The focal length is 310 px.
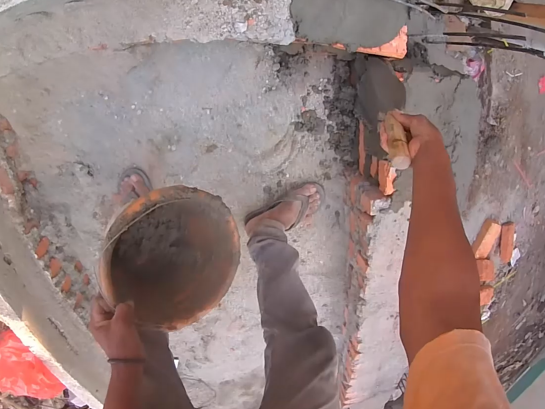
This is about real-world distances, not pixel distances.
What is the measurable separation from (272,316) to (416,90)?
561mm

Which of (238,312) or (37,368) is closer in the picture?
(37,368)

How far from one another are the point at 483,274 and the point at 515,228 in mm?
314

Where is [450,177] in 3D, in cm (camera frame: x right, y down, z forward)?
(24.2, -4.2, 36.3)

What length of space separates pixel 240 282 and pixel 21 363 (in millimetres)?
773

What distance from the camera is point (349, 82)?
2.334 ft

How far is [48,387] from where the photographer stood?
649 millimetres

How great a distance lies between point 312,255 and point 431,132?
64.3 cm

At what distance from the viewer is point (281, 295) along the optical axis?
2.150ft

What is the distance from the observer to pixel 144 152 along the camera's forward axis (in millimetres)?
756

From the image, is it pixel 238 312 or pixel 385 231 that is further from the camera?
pixel 238 312

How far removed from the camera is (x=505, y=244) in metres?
0.994

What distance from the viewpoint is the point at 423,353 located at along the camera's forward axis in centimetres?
22.2

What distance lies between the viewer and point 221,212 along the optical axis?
0.512 metres

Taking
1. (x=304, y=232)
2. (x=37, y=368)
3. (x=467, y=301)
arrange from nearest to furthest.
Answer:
(x=467, y=301), (x=37, y=368), (x=304, y=232)

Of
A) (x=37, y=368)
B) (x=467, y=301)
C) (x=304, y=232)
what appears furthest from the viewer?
(x=304, y=232)

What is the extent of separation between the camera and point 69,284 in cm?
73.7

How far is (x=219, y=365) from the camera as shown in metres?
1.211

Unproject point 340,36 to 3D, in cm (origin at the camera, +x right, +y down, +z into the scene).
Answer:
(12.9, -30.9, 48.9)

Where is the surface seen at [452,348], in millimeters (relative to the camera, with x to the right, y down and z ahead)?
(150, 111, 195)

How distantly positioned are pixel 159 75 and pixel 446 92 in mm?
647

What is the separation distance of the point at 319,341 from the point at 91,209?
74.1 cm
